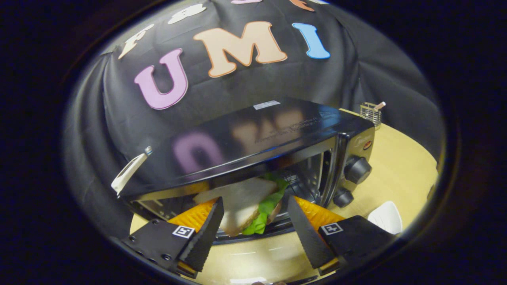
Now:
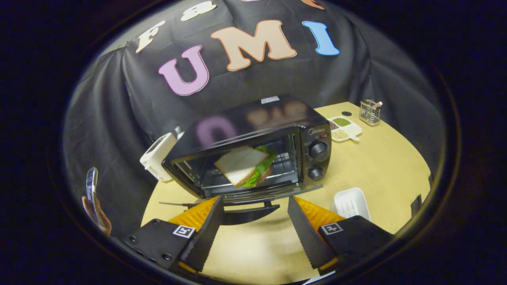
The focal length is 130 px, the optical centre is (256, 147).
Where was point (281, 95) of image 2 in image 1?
[279, 99]
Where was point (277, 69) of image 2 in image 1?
[265, 75]
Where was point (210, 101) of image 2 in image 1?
[188, 115]
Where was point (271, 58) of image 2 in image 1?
[259, 62]
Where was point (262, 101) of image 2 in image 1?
[256, 107]
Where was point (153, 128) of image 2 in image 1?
[127, 147]
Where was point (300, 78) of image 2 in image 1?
[290, 84]
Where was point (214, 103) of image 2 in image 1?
[194, 117]
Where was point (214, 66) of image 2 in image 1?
[194, 73]
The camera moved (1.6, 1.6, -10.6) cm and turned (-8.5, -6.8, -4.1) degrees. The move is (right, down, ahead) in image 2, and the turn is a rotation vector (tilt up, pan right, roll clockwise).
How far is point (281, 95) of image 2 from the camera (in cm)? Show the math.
In image 1: (279, 99)
Lens distortion: too large to triangulate
Estimated depth ≈ 34.2 cm
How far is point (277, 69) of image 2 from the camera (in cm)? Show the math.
In image 1: (265, 75)
Lens distortion: too large to triangulate
Estimated depth ≈ 51.8 cm
